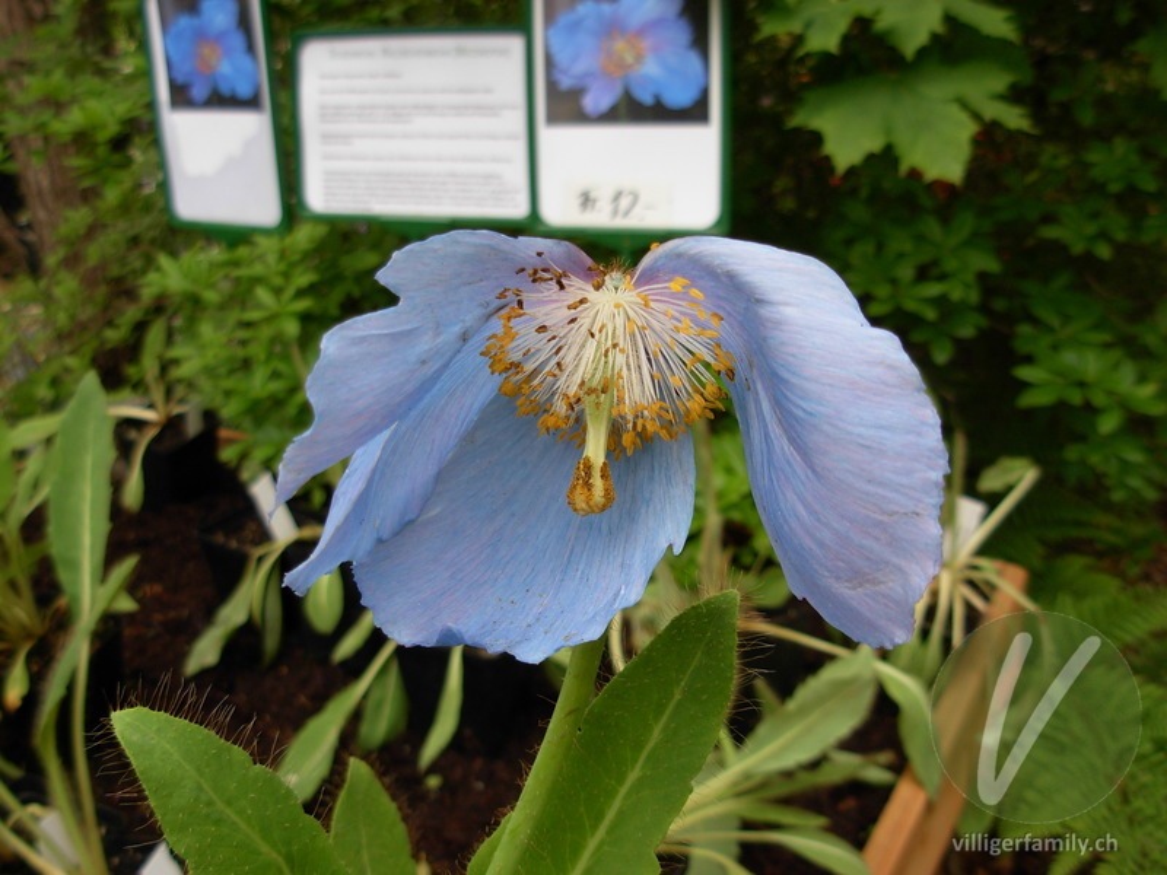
Need the closer of the light blue petal @ (824, 430) and the blue poppy flower @ (611, 435) to the camera.
the light blue petal
If I'm looking through this camera, how far away is the point at (785, 505)? In cm, please.
18.5 centimetres
Which of the flower center @ (609, 365) and the point at (870, 433) is at the front, depth-wise?
the point at (870, 433)
